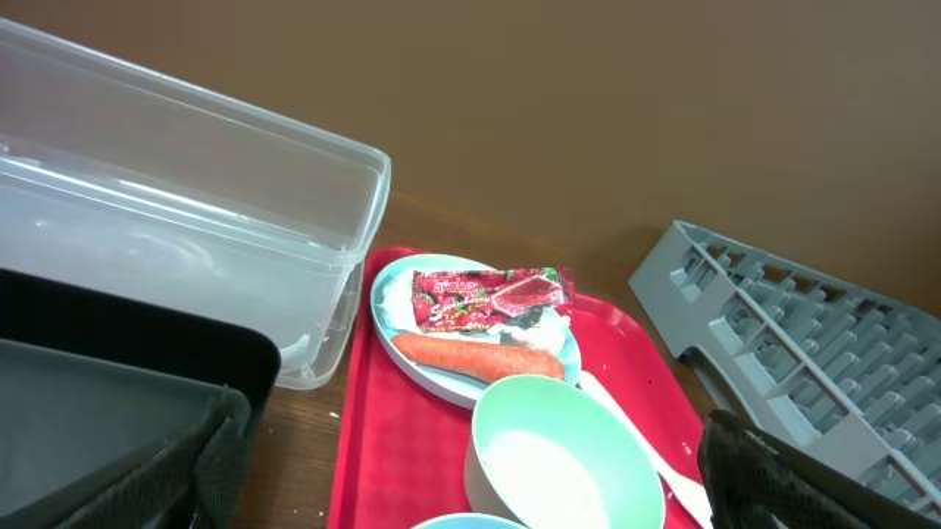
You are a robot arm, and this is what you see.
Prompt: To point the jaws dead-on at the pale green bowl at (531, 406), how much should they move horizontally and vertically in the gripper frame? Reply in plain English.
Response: To line the gripper up with the pale green bowl at (531, 406) in its own frame, it should move 1.6 in right and 6.1 in down.

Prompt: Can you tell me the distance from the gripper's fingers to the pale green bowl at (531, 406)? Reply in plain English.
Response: The gap from the gripper tips to the pale green bowl at (531, 406) is around 9.4 in.

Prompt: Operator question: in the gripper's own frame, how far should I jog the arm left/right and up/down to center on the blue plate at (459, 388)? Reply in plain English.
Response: Aligning the claw with the blue plate at (459, 388) in the gripper's frame takes 0.3 in left and 6.3 in down.

